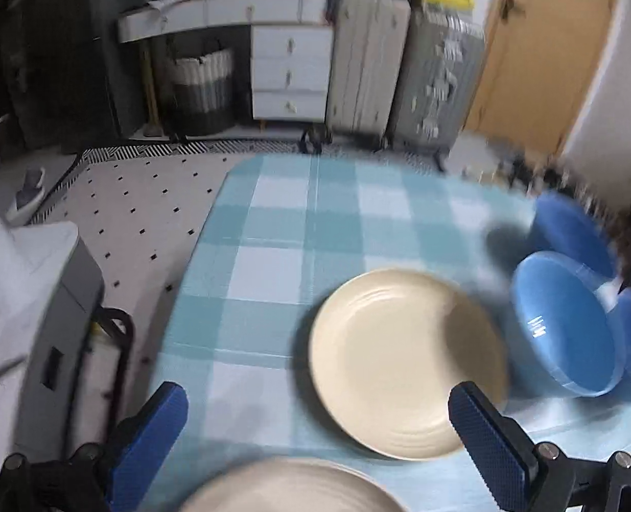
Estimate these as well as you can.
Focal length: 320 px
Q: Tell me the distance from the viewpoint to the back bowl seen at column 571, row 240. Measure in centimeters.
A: 38.6
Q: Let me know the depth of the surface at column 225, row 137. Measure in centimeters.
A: 145.2
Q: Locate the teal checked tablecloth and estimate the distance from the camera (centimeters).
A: column 270, row 240, 37.7 cm
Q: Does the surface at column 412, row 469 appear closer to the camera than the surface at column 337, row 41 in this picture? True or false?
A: True.
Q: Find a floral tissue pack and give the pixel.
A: No floral tissue pack visible.
